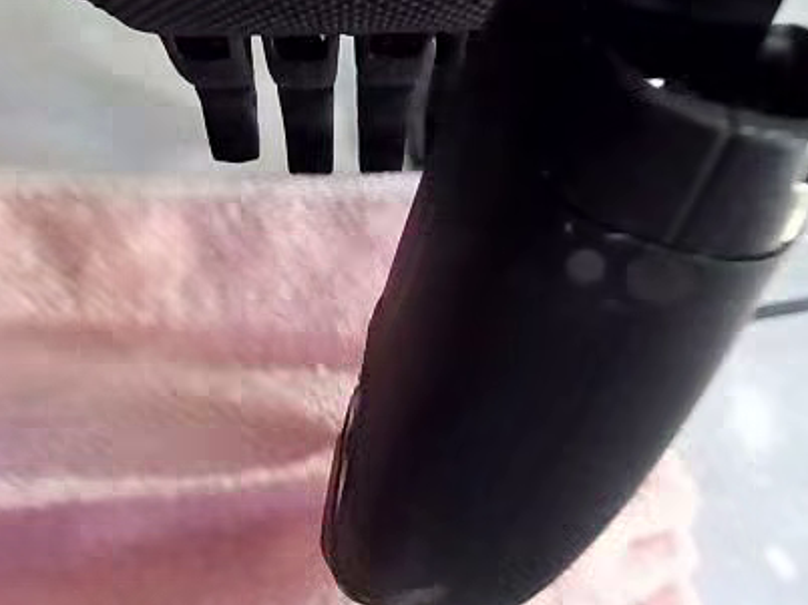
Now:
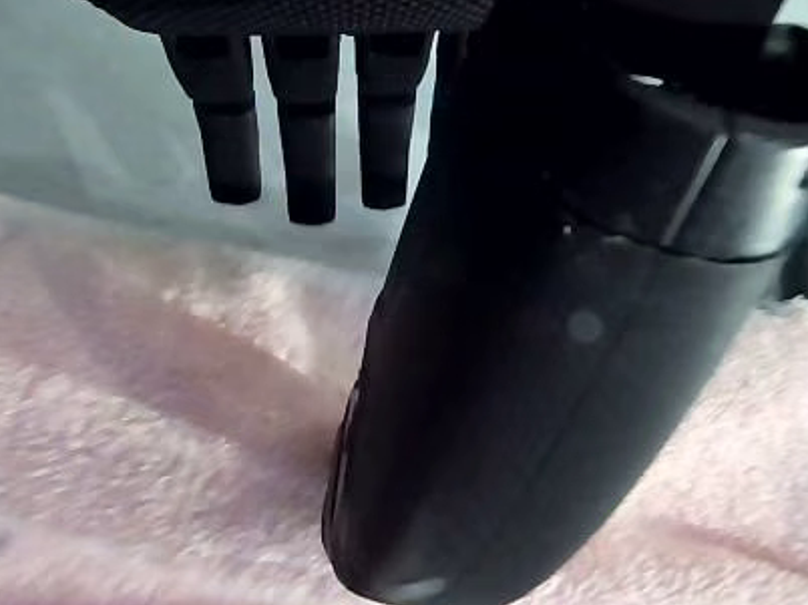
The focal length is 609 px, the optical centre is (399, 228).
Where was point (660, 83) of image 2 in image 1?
on the gripper
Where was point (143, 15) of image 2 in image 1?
on the gripper
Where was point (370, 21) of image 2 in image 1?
on the gripper
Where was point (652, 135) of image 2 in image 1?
on the gripper
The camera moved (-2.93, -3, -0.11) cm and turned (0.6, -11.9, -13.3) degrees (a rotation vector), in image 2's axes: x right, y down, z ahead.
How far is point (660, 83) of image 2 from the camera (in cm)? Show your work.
Same point in image 1: it moves with the camera, so can't triangulate
Estimated depth ≈ 4.9 cm
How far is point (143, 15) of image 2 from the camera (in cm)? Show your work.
Same point in image 1: it moves with the camera, so can't triangulate
Estimated depth ≈ 7.0 cm
